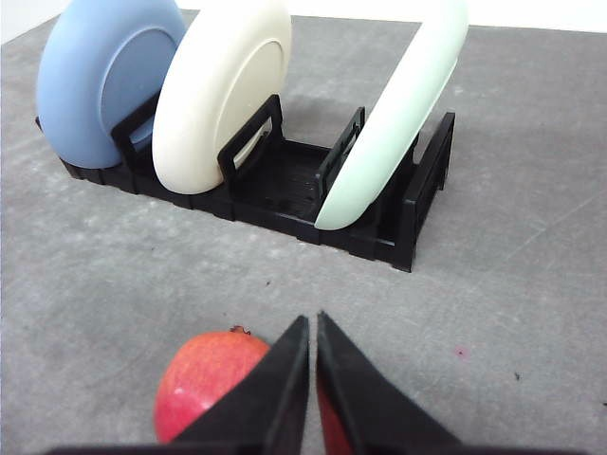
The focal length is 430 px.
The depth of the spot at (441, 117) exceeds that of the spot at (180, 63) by 0.200 m.
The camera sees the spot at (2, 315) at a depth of 0.368 m.
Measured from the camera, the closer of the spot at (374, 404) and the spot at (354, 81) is the spot at (374, 404).
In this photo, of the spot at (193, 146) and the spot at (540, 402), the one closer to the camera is the spot at (540, 402).
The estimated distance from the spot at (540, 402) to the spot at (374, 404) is 0.249 m.
